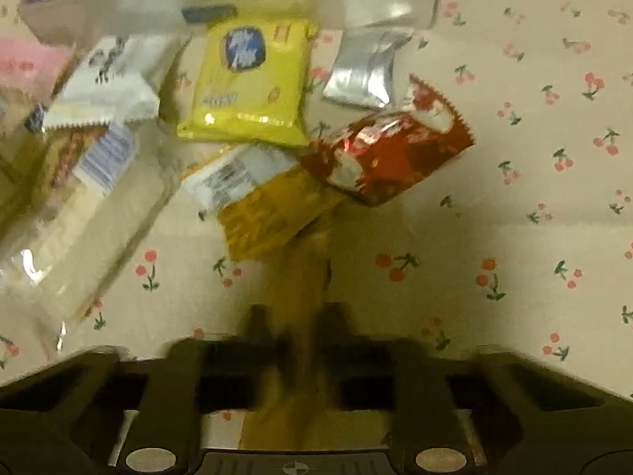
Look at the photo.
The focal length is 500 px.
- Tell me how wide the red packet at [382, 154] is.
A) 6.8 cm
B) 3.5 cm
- B
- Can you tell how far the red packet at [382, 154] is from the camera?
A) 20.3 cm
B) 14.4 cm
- A
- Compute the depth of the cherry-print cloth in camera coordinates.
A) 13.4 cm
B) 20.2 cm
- B
